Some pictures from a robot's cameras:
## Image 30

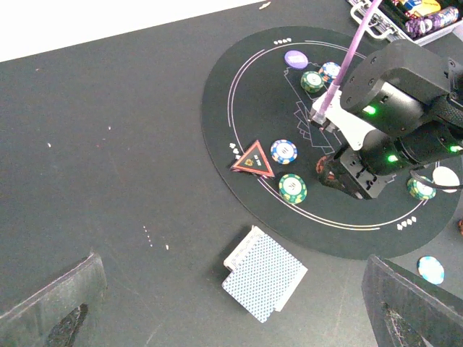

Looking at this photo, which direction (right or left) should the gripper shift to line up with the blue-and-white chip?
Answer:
right
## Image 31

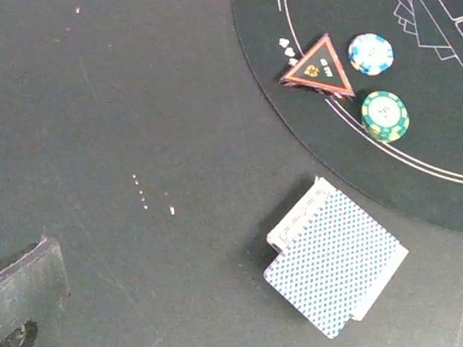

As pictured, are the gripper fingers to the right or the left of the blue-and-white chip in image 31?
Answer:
left
